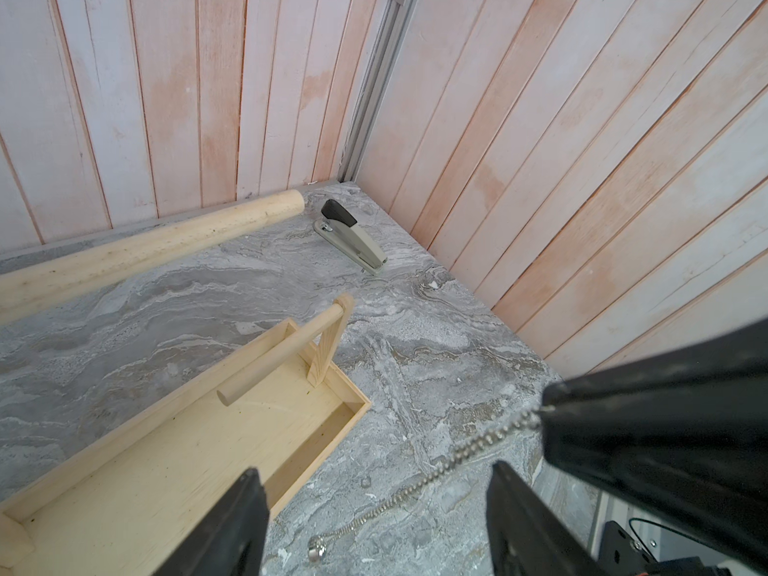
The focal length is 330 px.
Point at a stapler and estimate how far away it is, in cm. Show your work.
Location: (336, 227)
Edges: (321, 212), (383, 264)
Apparent span = √((383 − 321)² + (264 − 212)²) = 81 px
Physical span ≈ 14.1 cm
Depth = focal length × physical span ÷ apparent span = 330 × 14.1 ÷ 81 = 57.4 cm
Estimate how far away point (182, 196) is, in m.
0.53
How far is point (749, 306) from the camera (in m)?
0.46
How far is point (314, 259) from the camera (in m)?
0.57
